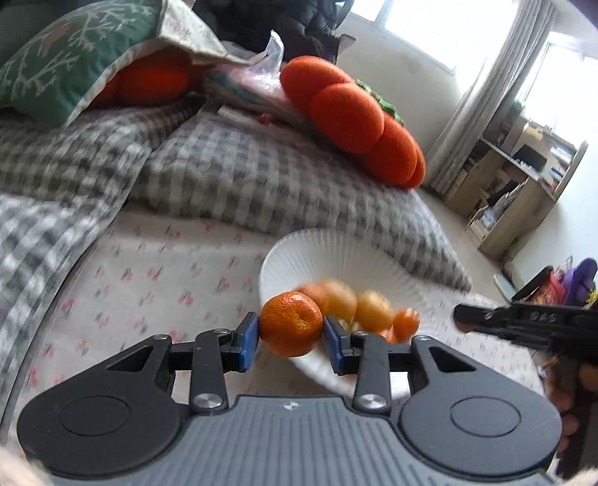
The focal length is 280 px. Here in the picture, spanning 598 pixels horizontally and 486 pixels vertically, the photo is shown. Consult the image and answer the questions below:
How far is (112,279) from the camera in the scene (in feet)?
0.769

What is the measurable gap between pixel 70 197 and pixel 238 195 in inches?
8.22

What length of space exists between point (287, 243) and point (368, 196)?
187 millimetres

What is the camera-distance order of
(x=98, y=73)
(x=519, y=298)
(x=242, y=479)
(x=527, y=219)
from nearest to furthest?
1. (x=242, y=479)
2. (x=98, y=73)
3. (x=519, y=298)
4. (x=527, y=219)

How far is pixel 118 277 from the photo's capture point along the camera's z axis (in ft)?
0.783

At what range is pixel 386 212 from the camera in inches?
16.23

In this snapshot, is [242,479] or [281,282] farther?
[281,282]

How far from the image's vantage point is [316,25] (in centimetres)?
84.9

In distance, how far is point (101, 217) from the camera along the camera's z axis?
242 millimetres

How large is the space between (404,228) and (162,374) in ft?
1.352

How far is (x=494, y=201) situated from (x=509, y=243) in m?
0.365

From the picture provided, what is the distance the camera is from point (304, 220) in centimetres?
36.5

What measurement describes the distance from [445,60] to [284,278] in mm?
2526

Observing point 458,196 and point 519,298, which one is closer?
point 519,298

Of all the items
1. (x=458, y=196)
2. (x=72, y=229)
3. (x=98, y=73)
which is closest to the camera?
(x=72, y=229)

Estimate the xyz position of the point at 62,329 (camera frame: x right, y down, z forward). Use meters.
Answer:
(-0.200, 0.064, 0.177)

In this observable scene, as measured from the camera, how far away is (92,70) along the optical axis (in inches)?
9.25

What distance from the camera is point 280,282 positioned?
0.893ft

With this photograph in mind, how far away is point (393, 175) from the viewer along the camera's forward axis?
46.0 cm

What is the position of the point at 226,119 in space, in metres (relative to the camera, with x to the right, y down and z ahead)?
(-0.106, -0.228, 0.417)

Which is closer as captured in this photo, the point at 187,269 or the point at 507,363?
the point at 187,269

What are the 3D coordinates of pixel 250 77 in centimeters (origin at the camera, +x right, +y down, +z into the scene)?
(-8.2, -36.5, 48.3)

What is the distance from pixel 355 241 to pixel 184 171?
23.3cm
